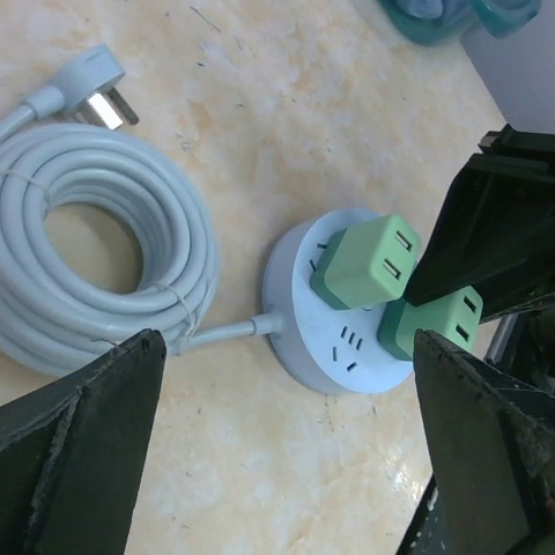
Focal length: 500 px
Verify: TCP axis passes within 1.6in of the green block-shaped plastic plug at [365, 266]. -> No
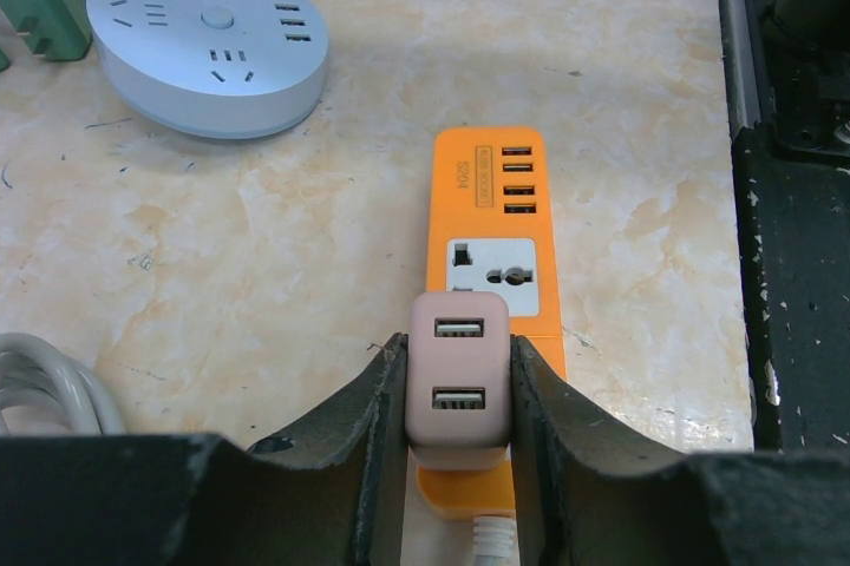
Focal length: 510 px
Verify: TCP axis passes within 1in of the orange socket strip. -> Yes
